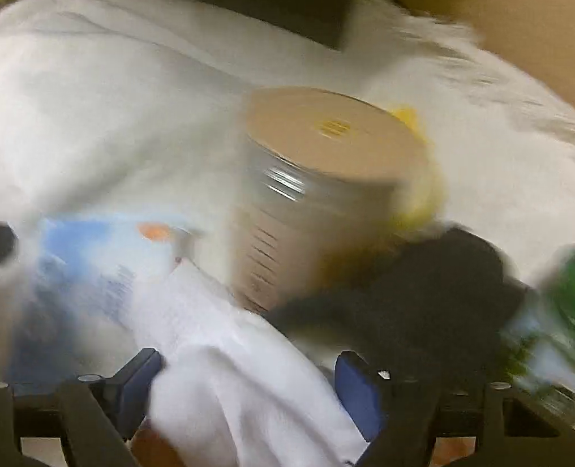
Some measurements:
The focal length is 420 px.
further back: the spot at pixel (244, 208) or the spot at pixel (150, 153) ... The spot at pixel (150, 153).
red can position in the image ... No red can in this image.
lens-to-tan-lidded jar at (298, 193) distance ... 6 in.
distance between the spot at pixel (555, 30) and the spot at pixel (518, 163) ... 5 in.
